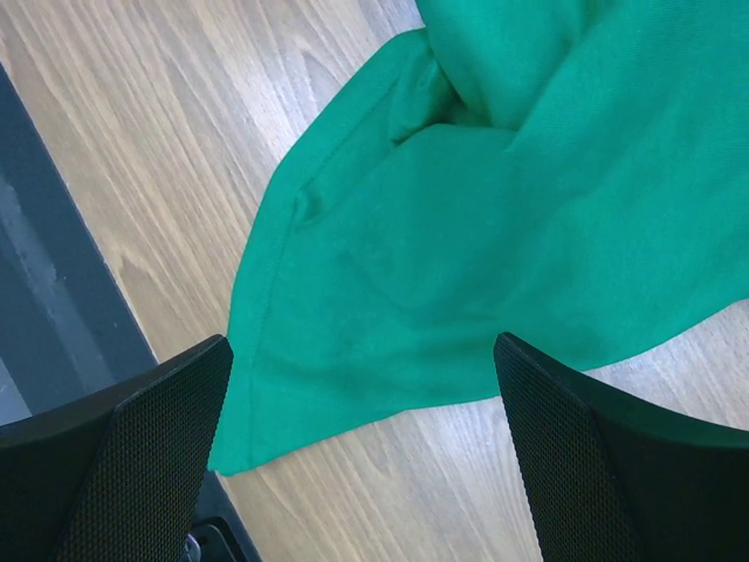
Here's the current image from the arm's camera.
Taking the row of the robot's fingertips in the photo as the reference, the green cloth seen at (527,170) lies above it.
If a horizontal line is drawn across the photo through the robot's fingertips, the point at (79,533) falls below it.
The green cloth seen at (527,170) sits 9 centimeters from the gripper's fingertips.
